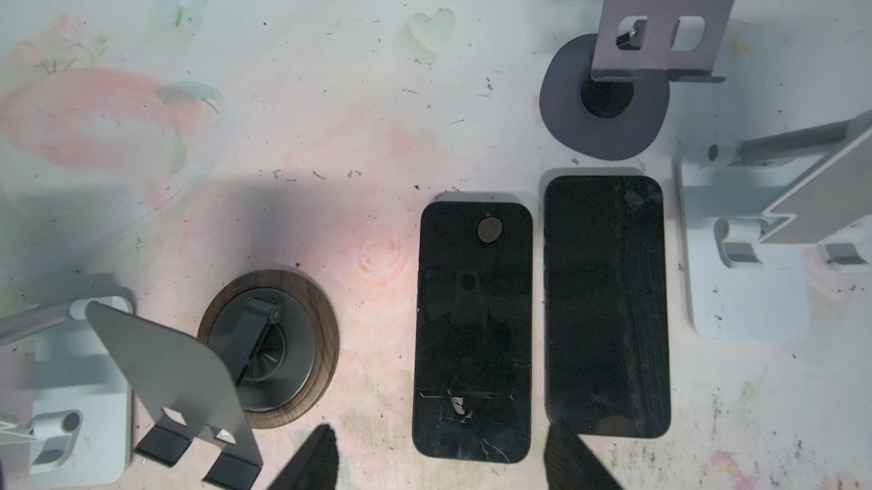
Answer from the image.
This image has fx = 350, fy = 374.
**Along the gripper's pointing direction, would the phone seen at (474,271) lie beyond a 6.6 centimeters advance? Answer yes or no.**
yes

**Gripper-to-white folding stand seen at (806,199) alignment offset, please. Report lengths in cm.**
16.3 to the right, 3.2 up

**How far does the phone seen at (474,271) sit to either side of the jaws (cm)?**
2.6 to the right

**Please estimate how far the white folding stand seen at (806,199) lies ahead of the gripper tips along its pointing axis. Report lengths in cm. Leave out the unit.**
8.4

